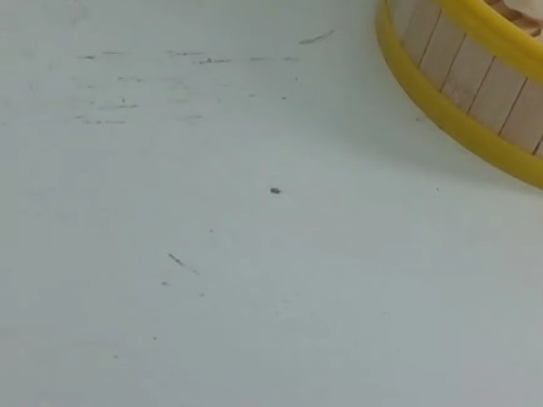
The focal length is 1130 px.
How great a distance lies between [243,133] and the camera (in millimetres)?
504

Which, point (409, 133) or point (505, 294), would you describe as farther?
point (409, 133)

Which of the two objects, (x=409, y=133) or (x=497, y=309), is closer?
(x=497, y=309)

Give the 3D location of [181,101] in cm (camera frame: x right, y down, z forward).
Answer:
(-4.0, -4.6, 51.1)

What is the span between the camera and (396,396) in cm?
41.9

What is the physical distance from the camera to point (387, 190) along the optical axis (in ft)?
1.641

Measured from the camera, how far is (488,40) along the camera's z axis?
50.2 centimetres

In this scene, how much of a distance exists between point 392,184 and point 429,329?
8.2 centimetres

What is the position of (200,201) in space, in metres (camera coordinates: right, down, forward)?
(-0.029, -0.001, 0.468)

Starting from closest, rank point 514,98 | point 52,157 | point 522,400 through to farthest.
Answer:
point 522,400, point 52,157, point 514,98

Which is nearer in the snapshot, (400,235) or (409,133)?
(400,235)

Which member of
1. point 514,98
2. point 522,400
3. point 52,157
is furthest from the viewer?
point 514,98

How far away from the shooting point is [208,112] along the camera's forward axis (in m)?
0.509

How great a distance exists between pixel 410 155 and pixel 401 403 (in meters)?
0.142

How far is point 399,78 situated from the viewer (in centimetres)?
55.8

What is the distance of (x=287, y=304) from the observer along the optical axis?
0.439m

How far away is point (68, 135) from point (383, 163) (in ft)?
0.462

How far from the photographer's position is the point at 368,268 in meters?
0.464

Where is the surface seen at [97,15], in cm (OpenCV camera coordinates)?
(-8.3, -9.0, 54.1)

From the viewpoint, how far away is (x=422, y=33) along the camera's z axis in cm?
53.4

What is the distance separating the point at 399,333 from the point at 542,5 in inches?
8.26

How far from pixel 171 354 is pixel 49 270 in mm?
57

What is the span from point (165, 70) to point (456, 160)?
5.57 inches
